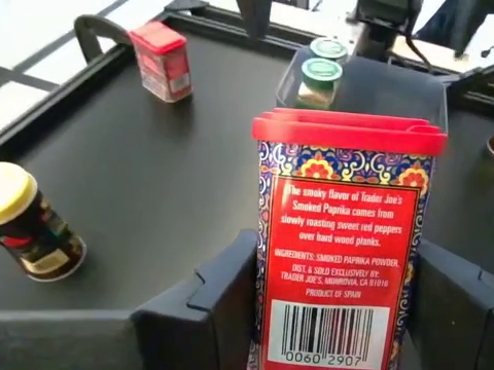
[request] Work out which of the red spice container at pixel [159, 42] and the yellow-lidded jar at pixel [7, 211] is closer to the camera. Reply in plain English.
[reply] Looking at the red spice container at pixel [159, 42] and the yellow-lidded jar at pixel [7, 211], what sits nearer the lens is the yellow-lidded jar.
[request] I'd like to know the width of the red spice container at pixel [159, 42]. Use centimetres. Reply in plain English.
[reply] The real-world width of the red spice container at pixel [159, 42] is close to 7.3 cm.
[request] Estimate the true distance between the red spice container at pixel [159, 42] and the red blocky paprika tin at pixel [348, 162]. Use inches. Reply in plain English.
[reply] Between the red spice container at pixel [159, 42] and the red blocky paprika tin at pixel [348, 162], the distance is 18.7 in.
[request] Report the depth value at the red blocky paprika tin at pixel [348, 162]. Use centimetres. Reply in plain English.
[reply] The red blocky paprika tin at pixel [348, 162] sits 7.4 cm from the camera.
